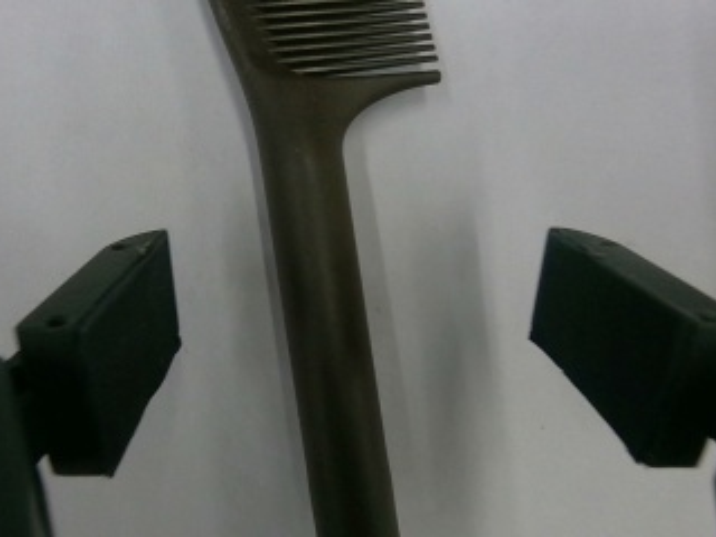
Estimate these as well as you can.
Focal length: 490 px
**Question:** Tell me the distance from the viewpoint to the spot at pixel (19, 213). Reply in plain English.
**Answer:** From the viewpoint of this photo, the spot at pixel (19, 213) is 11.0 cm away.

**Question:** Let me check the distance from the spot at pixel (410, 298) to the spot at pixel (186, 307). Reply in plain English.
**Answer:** The distance from the spot at pixel (410, 298) to the spot at pixel (186, 307) is 5.6 cm.

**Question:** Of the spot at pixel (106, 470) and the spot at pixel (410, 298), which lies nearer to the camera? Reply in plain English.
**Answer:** The nearer to the camera, of the spot at pixel (106, 470) and the spot at pixel (410, 298), is the spot at pixel (106, 470).

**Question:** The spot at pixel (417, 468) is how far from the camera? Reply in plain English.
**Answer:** The camera depth at the spot at pixel (417, 468) is 12.8 cm.

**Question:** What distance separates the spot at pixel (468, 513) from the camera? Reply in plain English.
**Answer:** The spot at pixel (468, 513) is at a depth of 13.0 cm.

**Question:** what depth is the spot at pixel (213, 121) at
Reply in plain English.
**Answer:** Along the camera's viewing axis, the spot at pixel (213, 121) is 11.5 cm out.

